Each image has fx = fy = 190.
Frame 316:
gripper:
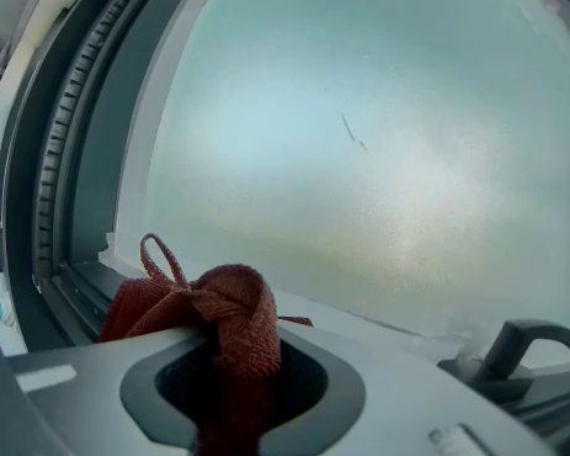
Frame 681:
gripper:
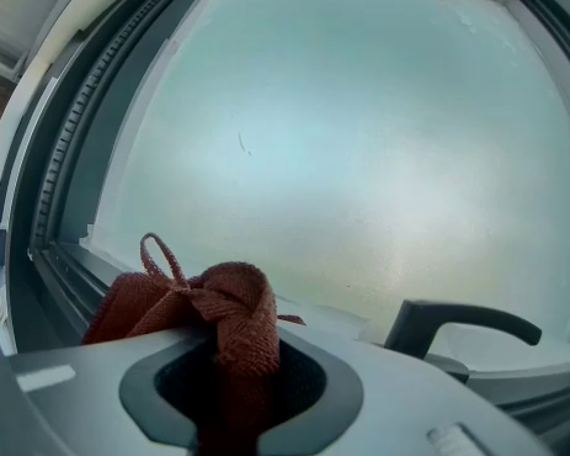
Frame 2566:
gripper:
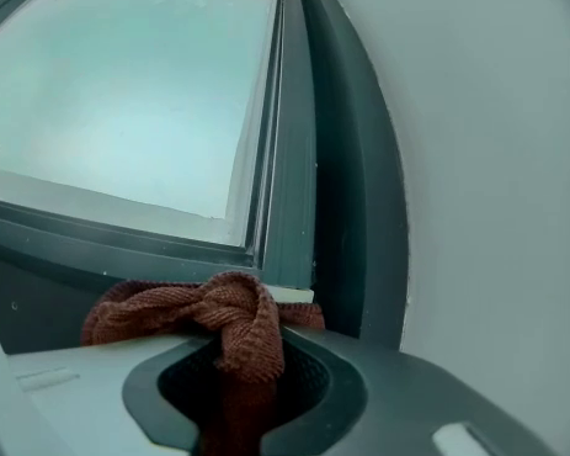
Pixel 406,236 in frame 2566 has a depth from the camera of 11.4 centimeters.
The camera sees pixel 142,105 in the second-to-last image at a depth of 20.2 centimeters.
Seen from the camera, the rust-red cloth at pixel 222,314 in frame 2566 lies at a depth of 7.2 centimeters.
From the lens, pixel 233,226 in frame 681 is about 15.5 centimeters away.
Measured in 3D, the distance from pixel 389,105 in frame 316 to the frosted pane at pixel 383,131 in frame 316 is 2.3 centimeters.
